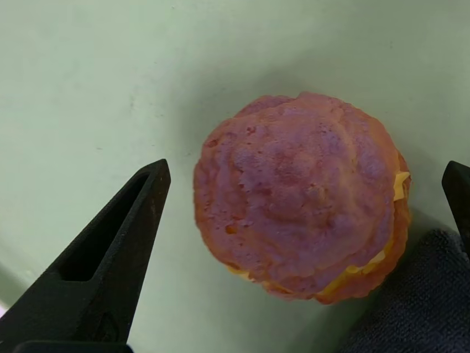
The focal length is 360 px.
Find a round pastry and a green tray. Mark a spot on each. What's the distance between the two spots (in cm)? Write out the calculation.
Round pastry: pixel (299, 197), depth ≈ 9.5 cm
Green tray: pixel (55, 71), depth ≈ 16.4 cm
Offset across the image ≈ 12.1 cm
Depth offset = 16.4 - 9.5 = 6.9 cm
Total distance = √(offset across the image² + depth offset²) = √(12.1² + 6.9²) = 13.9 cm
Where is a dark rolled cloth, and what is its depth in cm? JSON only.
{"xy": [414, 320], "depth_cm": 12.4}
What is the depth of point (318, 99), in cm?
10.5
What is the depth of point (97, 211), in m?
0.174
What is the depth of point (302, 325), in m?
0.166
